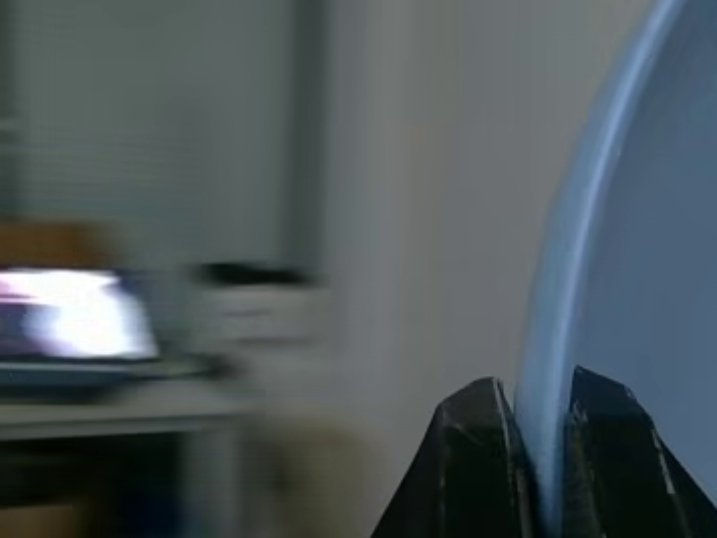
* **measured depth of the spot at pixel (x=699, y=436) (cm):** 11.4
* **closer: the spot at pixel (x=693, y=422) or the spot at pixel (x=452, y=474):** spot at pixel (x=452, y=474)
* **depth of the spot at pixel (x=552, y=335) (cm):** 7.5
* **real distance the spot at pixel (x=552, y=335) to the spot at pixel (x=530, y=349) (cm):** 0.3
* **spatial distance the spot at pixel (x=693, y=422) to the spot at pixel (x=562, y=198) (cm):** 5.4
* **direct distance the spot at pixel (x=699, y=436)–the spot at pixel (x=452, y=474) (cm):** 6.3
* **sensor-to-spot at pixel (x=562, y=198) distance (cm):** 8.1
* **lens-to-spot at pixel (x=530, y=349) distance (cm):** 7.7
